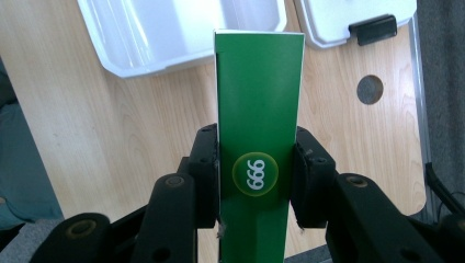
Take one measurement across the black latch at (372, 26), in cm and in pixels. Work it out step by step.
True size: about 3.4 cm
Endpoints: (370, 18), (377, 40)
Size in the image = sqrt((377 - 370)^2 + (40 - 18)^2) = 23 px
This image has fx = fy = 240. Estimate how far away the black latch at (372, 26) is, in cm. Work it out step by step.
Depth = focal length * true size / size in the image = 240 * 3.4 / 23 = 35.5 cm
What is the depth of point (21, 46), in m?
0.31
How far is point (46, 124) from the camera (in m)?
0.32
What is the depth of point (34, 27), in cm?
30.7
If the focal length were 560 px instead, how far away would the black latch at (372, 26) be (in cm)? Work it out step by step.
Depth = focal length * true size / size in the image = 560 * 3.4 / 23 = 82.8 cm
